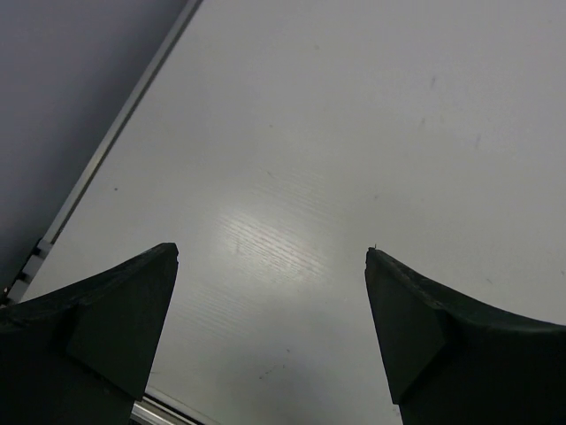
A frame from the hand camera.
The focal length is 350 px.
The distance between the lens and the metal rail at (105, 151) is 15.6 inches.
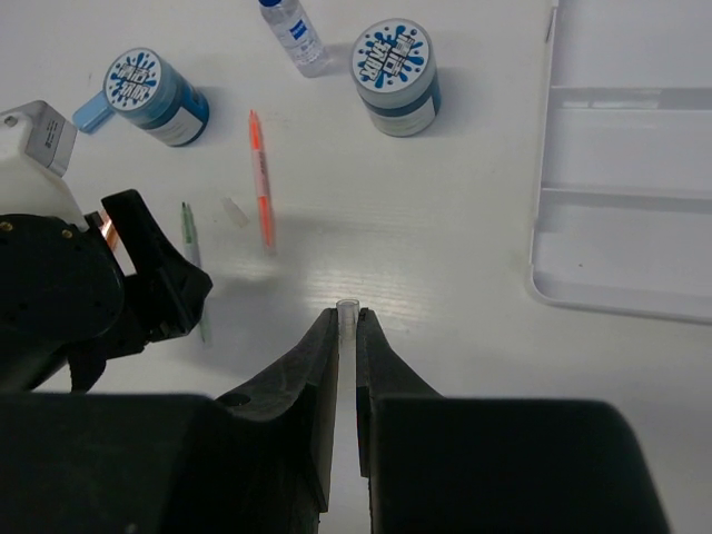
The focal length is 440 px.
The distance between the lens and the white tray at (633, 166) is 13.0 inches.
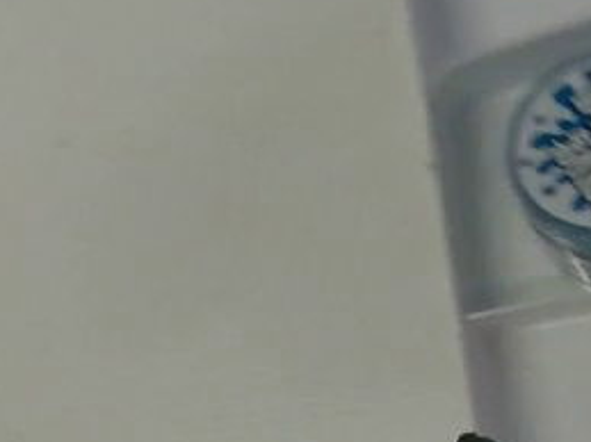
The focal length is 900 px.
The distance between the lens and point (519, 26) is 15.6 inches.
